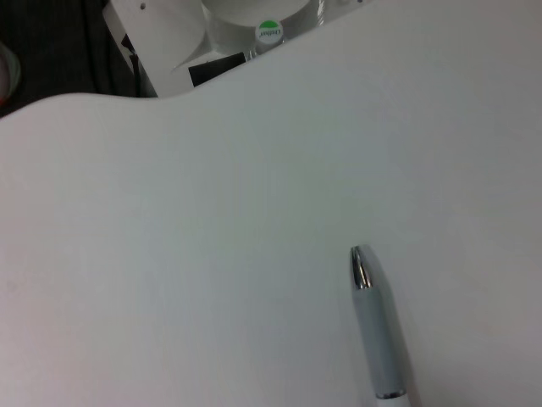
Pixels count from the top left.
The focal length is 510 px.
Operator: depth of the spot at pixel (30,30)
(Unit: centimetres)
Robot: 104 centimetres
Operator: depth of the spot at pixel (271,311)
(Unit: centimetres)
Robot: 20 centimetres
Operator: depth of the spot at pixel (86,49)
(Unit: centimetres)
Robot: 104 centimetres
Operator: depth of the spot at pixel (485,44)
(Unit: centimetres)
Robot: 22 centimetres
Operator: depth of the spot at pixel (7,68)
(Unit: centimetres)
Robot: 101 centimetres
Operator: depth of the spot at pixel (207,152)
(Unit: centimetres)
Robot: 21 centimetres
